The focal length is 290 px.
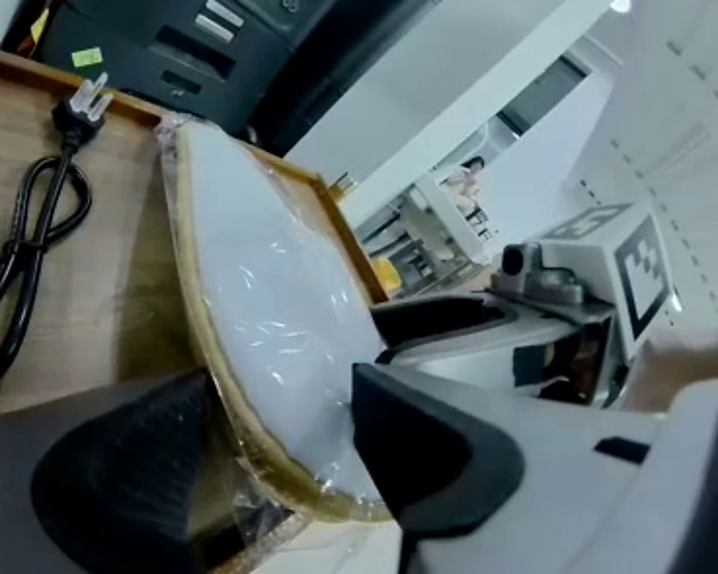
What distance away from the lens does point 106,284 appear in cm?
11.0

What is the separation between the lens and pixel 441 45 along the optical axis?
56.6cm

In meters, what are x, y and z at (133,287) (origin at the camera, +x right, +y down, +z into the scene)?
(-0.113, 0.005, 0.122)

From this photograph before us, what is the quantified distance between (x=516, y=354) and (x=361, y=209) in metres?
0.73

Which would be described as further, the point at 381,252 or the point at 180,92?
the point at 381,252

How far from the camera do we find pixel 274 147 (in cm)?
96.6

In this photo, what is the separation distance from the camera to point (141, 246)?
134 millimetres

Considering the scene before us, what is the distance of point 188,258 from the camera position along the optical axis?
98 millimetres

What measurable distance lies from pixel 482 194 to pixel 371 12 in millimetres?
5109

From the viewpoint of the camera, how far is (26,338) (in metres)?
0.07

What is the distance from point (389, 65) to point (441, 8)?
0.21 m

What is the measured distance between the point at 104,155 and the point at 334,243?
0.820 feet

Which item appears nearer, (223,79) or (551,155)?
(223,79)

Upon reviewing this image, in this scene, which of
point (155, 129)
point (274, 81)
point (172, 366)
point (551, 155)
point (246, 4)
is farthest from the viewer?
point (551, 155)

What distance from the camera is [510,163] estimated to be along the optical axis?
5.07 meters

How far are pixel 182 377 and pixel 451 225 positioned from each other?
32.15 inches

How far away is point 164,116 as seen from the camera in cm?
16.8

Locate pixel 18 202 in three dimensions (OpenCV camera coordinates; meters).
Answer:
(-0.149, -0.031, 0.072)

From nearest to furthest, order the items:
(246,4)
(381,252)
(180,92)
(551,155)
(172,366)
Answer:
(172,366) < (246,4) < (180,92) < (381,252) < (551,155)

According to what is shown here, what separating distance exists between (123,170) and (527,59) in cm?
84.4

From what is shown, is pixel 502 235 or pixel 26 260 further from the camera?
pixel 502 235

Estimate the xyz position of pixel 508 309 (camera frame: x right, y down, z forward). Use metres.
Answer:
(0.087, 0.015, 0.174)

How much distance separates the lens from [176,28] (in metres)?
0.37
